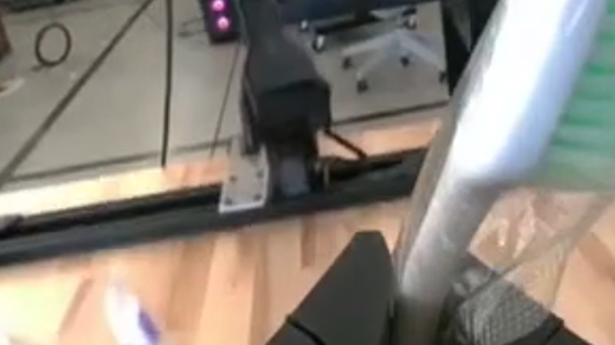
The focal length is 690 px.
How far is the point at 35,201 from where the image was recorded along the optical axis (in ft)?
2.636

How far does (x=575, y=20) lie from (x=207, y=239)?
65.5 cm

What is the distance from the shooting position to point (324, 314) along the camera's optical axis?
0.254 ft

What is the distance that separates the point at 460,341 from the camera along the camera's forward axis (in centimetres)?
7.8

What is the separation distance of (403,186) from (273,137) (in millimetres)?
144

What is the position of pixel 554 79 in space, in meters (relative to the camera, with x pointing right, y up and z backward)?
(0.025, 0.009, -0.067)

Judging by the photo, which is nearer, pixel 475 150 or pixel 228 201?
pixel 475 150

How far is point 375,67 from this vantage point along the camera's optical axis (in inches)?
129.50

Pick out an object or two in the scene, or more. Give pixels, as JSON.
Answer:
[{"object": "clear plastic wrapper", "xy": [547, 75]}]

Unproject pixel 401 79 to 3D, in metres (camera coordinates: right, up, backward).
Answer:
(0.435, 0.430, -3.167)

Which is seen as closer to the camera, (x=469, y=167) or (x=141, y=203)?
(x=469, y=167)

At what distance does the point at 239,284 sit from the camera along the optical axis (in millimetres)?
624

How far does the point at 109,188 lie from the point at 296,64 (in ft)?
0.907

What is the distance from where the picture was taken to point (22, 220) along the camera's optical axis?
0.760 m

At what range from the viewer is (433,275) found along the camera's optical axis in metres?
0.079

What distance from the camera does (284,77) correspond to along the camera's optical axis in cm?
67.2

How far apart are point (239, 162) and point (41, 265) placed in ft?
0.737
